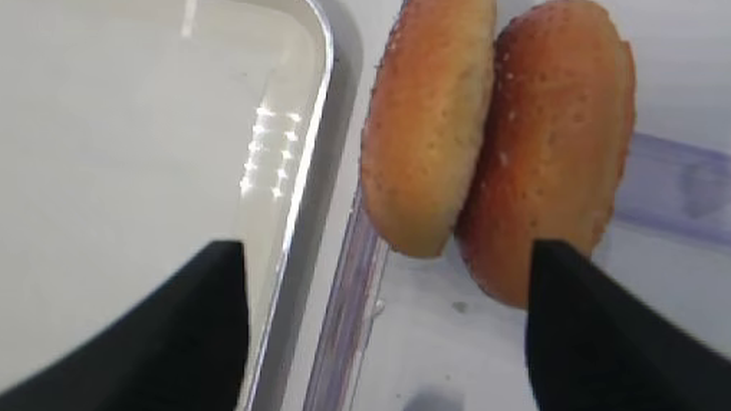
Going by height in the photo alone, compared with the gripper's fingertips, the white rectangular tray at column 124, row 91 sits higher.
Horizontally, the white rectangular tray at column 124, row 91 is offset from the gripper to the left.
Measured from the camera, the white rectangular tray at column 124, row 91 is 280mm away.
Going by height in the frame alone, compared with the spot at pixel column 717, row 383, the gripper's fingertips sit higher.
